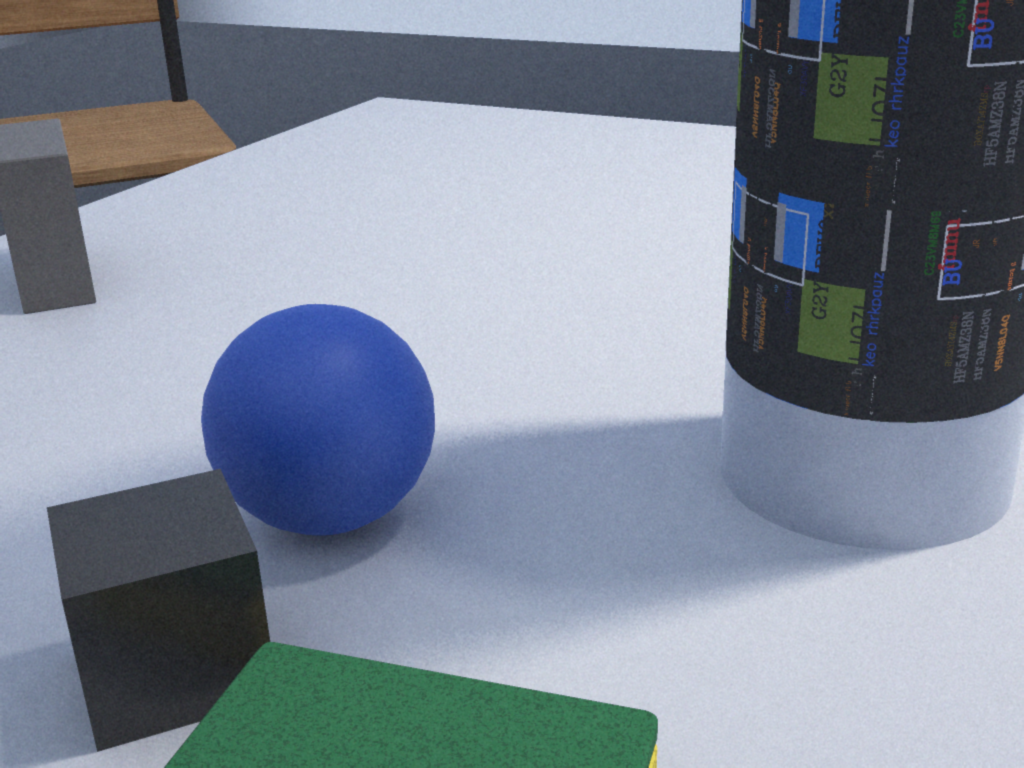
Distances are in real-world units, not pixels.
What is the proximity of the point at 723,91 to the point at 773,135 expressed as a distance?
4063 millimetres

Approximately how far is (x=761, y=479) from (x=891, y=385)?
0.052 meters

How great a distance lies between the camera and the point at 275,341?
0.323m

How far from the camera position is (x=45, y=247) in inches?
20.24

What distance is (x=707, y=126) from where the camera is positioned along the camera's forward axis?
79.0 centimetres

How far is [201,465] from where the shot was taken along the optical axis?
1.292 feet

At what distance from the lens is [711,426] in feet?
1.334

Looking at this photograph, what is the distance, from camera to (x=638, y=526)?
0.351 metres

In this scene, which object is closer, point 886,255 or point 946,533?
point 886,255

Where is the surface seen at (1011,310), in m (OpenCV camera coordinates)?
(0.130, -0.019, 0.312)

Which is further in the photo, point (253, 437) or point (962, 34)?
point (253, 437)

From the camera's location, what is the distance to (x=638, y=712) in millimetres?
240

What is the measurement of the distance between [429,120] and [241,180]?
17.3cm

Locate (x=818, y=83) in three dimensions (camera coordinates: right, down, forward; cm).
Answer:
(7.5, -7.3, 29.3)

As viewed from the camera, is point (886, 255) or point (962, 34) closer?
point (962, 34)

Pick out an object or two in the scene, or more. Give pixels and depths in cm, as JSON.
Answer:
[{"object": "ball", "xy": [318, 419], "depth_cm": 31.4}]

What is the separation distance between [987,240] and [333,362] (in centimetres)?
17.0

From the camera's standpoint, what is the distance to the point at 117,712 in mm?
271
